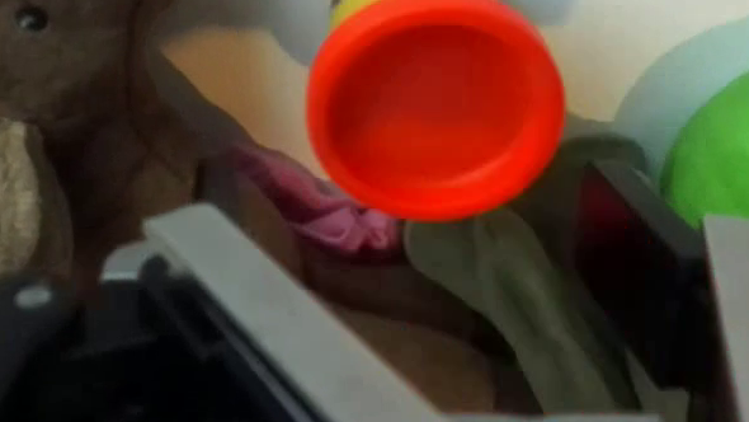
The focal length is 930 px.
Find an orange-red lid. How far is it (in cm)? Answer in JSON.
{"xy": [433, 84], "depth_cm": 20.0}
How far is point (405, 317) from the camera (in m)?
0.245
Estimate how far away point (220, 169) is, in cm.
15.8
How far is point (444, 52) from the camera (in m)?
0.197
